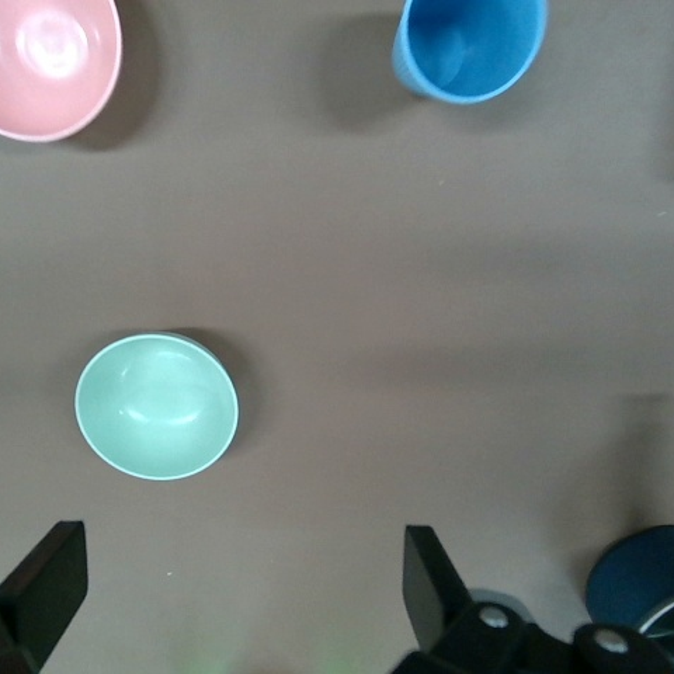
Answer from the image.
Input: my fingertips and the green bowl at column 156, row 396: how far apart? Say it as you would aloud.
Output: Fourteen inches
